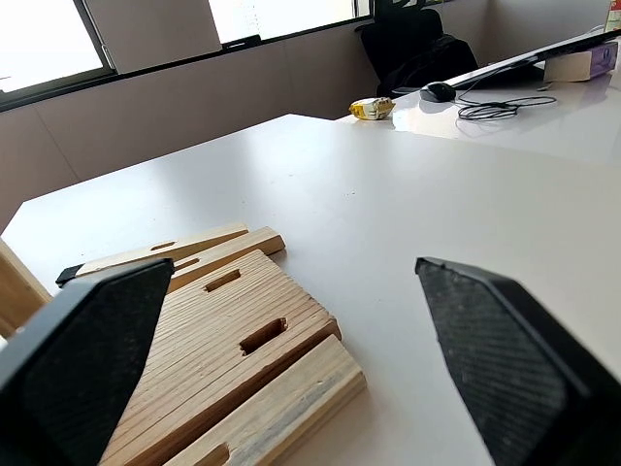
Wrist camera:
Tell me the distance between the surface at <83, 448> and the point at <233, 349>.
15.3cm.
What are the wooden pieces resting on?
They are lying on a smooth, white tabletop.
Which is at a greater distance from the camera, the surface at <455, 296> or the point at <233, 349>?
The point at <233, 349>.
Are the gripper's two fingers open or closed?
The fingers are open, with a wide gap between them.
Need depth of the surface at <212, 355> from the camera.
21.0cm.
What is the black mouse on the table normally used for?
It is used to move a pointer and click on things on a computer screen.
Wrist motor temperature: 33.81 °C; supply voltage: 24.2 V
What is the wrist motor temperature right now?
33.81 °C
